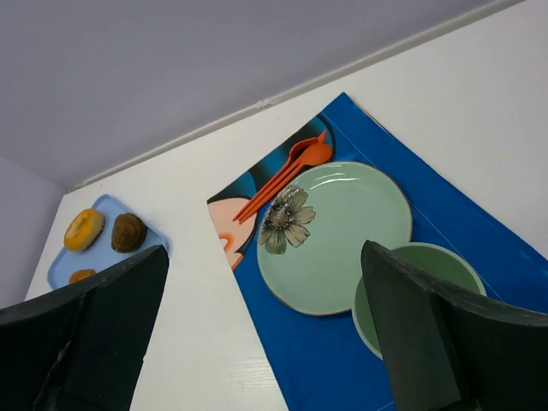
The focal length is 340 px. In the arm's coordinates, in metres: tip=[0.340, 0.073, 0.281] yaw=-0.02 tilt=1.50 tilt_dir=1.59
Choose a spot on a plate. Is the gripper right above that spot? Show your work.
Plate: pixel (337, 205)
Going straight down, the gripper lands at: (362, 324)
Offset right in the picture ~ -0.040 m
Offset up in the picture ~ 0.181 m
Picture right, in the arm's axes = (cos(yaw), sin(yaw)) = (cos(-0.02), sin(-0.02)) = (1.000, -0.020)
Picture up, in the arm's axes = (-sin(yaw), cos(yaw)) = (0.020, 1.000)
Move = offset right * picture right + offset up * picture up = -0.040 * (1.000, -0.020) + 0.181 * (0.020, 1.000) = (-0.036, 0.182) m
Goal = tip + move = (0.340, 0.073) + (-0.036, 0.182) = (0.304, 0.255) m
Length of the move = sqrt((-0.036)**2 + 0.182**2) = 0.186 m
Lined up (within 0.02 m)? 0.186 >= 0.02, so no
